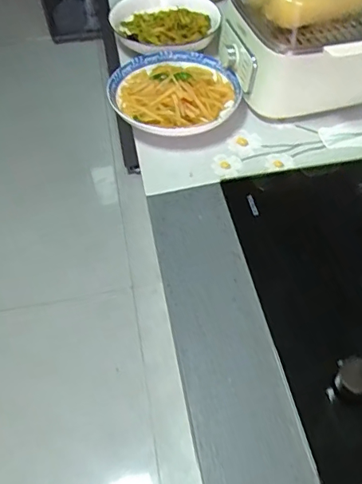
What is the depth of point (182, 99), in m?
0.768
